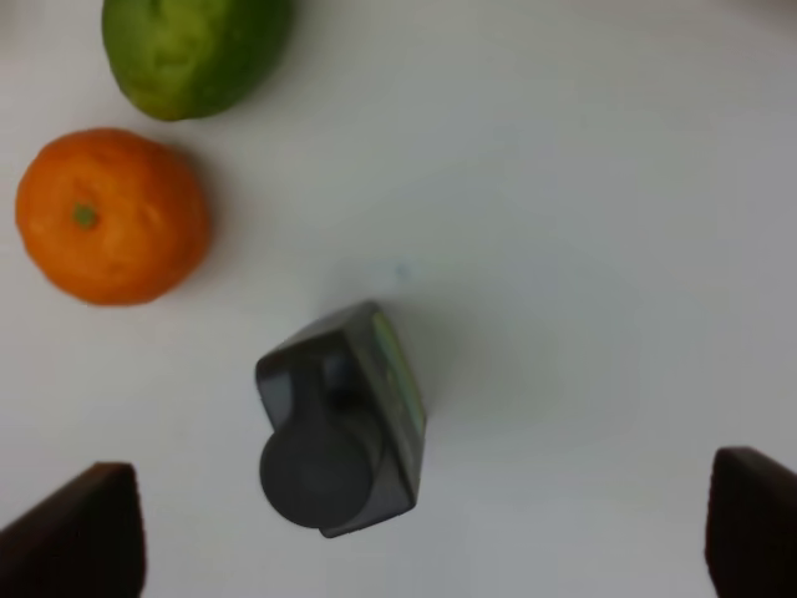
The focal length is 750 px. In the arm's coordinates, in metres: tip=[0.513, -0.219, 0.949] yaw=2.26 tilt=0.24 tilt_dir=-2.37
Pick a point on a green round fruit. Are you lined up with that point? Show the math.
Green round fruit: pixel (193, 51)
Going straight down, the gripper lands at: (415, 301)
Gap right in the picture: about -0.078 m
Gap up in the picture: about 0.097 m
Picture right, in the arm's axes = (cos(yaw), sin(yaw)) = (cos(2.26), sin(2.26)) = (-0.636, 0.772)
Picture up, in the arm's axes = (-sin(yaw), cos(yaw)) = (-0.772, -0.636)
Move = gap right * picture right + gap up * picture up = -0.078 * (-0.636, 0.772) + 0.097 * (-0.772, -0.636) = (-0.025, -0.122) m
New position = tip + move = (0.513, -0.219) + (-0.025, -0.122) = (0.488, -0.341) m
Length of the move = sqrt((-0.025)^2 + (-0.122)^2) = 0.125 m
Lined up (within 0.02 m)? 0.125 >= 0.02, so no
